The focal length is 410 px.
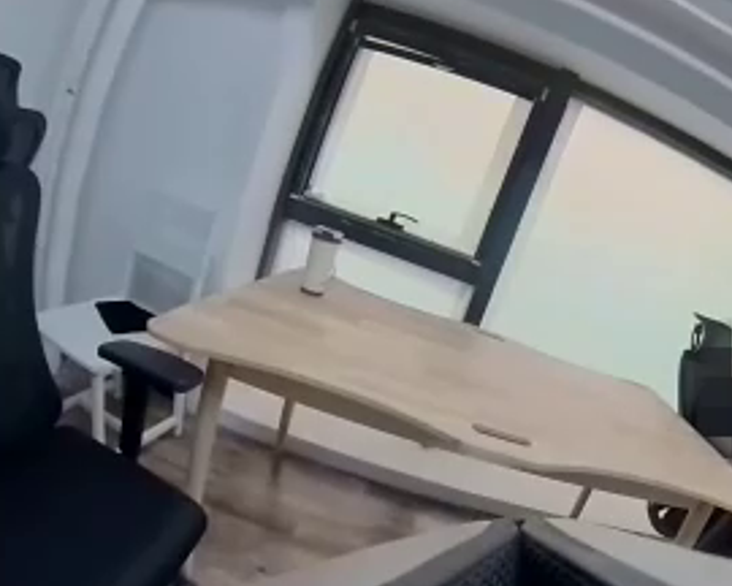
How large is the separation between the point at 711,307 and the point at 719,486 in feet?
3.838

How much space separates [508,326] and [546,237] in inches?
16.55

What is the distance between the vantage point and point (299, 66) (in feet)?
4.856

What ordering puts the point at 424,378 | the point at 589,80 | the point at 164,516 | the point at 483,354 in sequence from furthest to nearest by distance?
the point at 589,80 > the point at 483,354 > the point at 424,378 > the point at 164,516

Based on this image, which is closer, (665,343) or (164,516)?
(164,516)

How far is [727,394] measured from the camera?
0.897 m

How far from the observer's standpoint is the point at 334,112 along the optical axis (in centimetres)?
171.1

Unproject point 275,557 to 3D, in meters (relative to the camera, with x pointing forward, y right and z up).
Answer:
(1.152, -0.320, -0.778)

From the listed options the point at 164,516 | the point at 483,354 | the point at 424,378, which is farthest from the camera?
the point at 483,354

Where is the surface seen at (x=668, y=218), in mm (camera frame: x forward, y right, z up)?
(1408, 1256, 354)

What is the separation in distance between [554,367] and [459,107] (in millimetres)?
1109

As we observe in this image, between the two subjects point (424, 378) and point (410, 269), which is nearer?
point (424, 378)

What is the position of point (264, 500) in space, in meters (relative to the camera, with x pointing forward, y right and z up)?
(1.377, -0.383, -0.698)

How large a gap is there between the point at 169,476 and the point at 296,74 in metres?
1.457

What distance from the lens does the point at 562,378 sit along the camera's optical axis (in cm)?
109.3

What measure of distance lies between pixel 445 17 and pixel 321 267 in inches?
42.12

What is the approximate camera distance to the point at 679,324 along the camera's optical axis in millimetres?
1458

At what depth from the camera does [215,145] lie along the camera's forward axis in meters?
1.511

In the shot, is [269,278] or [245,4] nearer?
[269,278]

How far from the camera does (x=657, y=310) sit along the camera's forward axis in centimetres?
147.9

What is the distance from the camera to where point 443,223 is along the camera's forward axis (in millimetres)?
1692

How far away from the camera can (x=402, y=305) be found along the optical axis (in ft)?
4.544

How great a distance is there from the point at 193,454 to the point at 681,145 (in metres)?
1.977
